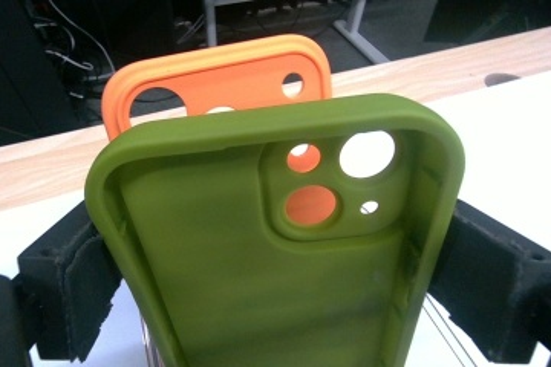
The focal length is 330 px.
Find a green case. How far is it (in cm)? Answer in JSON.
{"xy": [268, 288], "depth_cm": 8.7}
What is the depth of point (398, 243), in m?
0.080
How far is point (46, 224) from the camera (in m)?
0.230
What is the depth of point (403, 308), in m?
0.085
